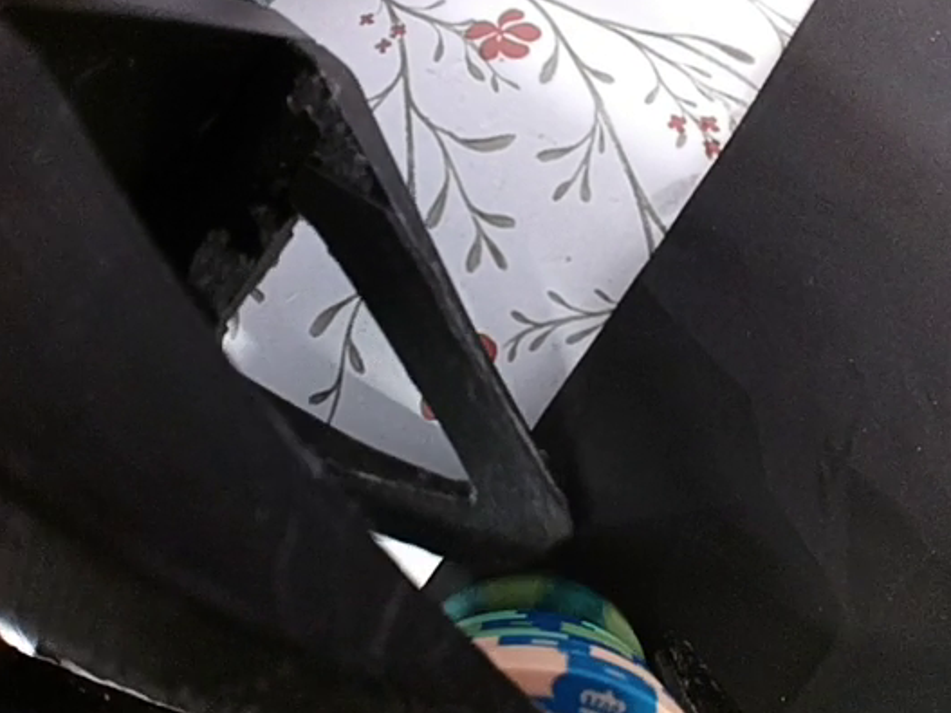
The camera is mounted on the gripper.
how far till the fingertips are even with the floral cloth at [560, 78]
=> Ignoring sideways offset, the floral cloth at [560, 78] is ahead of the fingertips along the gripper's axis by 6.7cm.
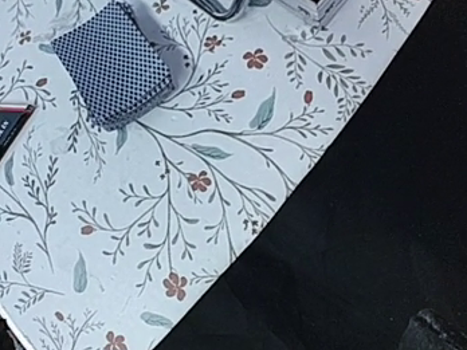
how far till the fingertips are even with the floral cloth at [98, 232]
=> Ignoring sideways offset, the floral cloth at [98, 232] is ahead of the fingertips along the gripper's axis by 18.9cm.
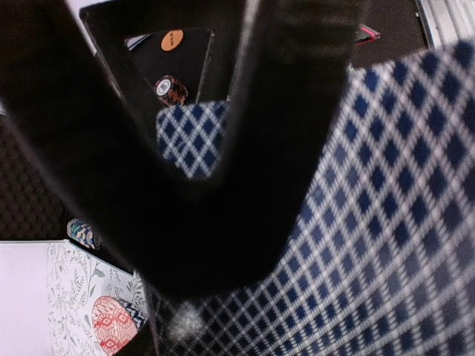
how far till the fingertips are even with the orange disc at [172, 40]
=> Ignoring sideways offset, the orange disc at [172, 40] is ahead of the fingertips along the gripper's axis by 40.4cm.
